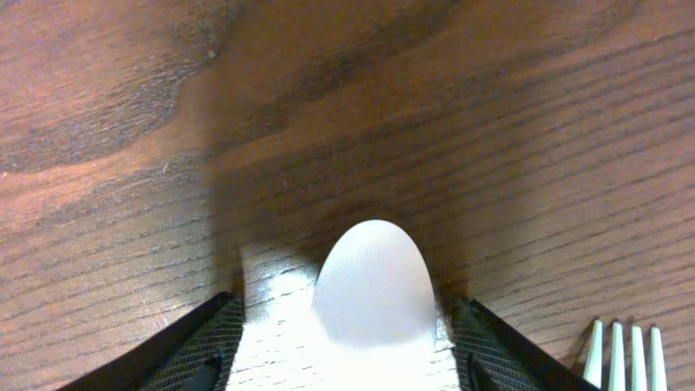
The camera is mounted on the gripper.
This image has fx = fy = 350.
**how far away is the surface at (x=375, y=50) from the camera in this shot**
Roughly 8.0cm

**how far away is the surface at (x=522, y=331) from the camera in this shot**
Roughly 9.8cm

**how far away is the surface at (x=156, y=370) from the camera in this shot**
Roughly 6.1cm

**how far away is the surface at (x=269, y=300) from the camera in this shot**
Roughly 9.9cm

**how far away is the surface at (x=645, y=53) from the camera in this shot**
Roughly 7.8cm

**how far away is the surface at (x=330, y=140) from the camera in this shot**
Roughly 8.6cm

